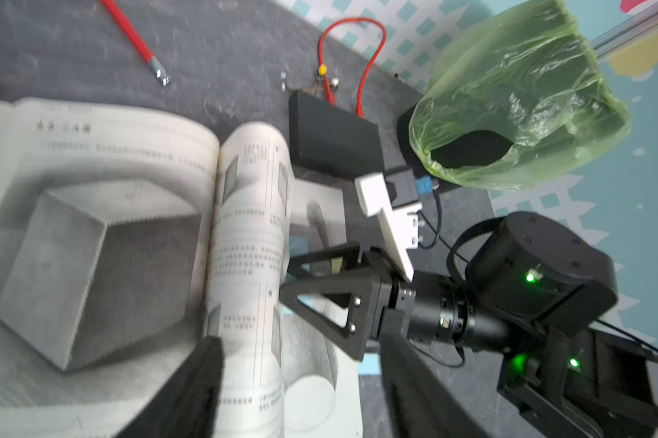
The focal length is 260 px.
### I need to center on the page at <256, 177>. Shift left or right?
The side of the gripper that the page at <256, 177> is on is the left.

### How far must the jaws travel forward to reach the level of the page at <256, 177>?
The axial distance from the jaws to the page at <256, 177> is 13.7 cm.

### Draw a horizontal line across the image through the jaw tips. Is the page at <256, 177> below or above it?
In the image, the page at <256, 177> is above the jaw tips.

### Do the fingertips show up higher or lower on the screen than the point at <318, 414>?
The fingertips are higher in the photo.

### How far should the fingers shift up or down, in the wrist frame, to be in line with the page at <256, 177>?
According to the wrist camera, the page at <256, 177> sits relative to the claw's center line at 1.0 cm up.

